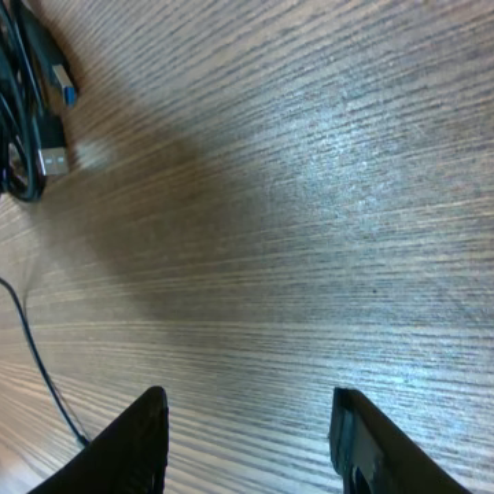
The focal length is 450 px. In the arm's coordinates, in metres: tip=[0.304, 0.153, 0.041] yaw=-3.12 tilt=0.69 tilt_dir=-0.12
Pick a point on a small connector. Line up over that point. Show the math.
Small connector: pixel (48, 124)
Where the gripper would land: (369, 316)
Gap right in the picture ≈ -0.172 m
Gap up in the picture ≈ 0.049 m
Picture right, in the arm's axes = (cos(yaw), sin(yaw)) = (cos(-3.12), sin(-3.12)) = (-1.000, -0.022)
Picture up, in the arm's axes = (-sin(yaw), cos(yaw)) = (0.022, -1.000)
Move = gap right × picture right + gap up × picture up = -0.172 × (-1.000, -0.022) + 0.049 × (0.022, -1.000) = (0.173, -0.045) m
Goal = tip + move = (0.304, 0.153) + (0.173, -0.045) = (0.477, 0.108) m
Length of the move = √(0.173² + (-0.045)²) = 0.179 m
Lined up before moving (within 0.02 m)? 0.179 ≥ 0.02, so no
